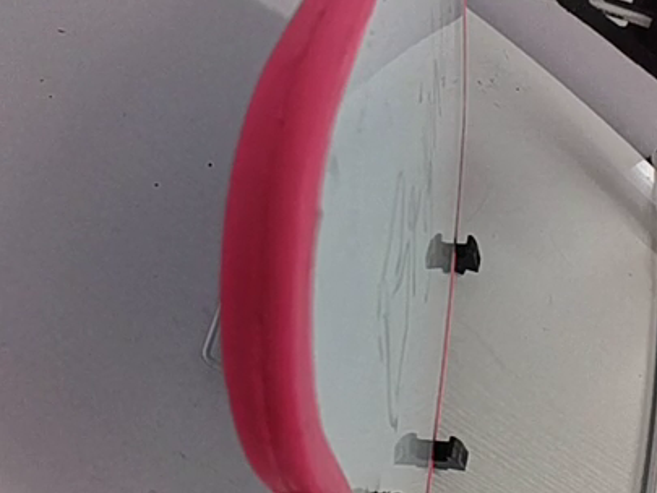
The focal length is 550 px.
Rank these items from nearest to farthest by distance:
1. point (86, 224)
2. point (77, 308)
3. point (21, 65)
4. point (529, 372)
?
1. point (77, 308)
2. point (86, 224)
3. point (21, 65)
4. point (529, 372)

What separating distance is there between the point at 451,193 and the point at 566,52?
1.285 feet

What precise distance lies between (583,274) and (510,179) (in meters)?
0.117

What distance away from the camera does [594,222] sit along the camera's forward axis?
54.2 centimetres

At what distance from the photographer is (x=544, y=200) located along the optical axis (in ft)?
1.713

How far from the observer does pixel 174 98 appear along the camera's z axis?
39.1 cm

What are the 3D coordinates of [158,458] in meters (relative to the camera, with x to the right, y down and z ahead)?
(-0.089, 0.109, 0.264)

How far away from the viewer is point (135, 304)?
302 millimetres

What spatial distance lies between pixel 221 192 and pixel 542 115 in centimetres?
42.7

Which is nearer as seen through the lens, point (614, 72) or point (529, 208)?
point (529, 208)

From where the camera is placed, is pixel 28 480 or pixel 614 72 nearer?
pixel 28 480

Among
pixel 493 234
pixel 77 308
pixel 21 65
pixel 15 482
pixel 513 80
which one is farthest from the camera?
pixel 513 80

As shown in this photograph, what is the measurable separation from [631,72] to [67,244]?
71.7 cm

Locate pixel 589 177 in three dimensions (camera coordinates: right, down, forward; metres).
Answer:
(0.303, -0.080, 0.588)

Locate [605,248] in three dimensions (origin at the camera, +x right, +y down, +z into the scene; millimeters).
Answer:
(289, 4, 527)

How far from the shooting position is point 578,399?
404 mm

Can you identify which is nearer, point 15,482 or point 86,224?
point 15,482

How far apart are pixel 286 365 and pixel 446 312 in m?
0.357

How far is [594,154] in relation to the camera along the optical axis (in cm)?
62.2

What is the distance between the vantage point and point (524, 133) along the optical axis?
57.3 cm

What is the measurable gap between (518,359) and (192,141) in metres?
0.291

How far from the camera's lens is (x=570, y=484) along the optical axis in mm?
359

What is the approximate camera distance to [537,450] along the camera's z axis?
1.192 feet
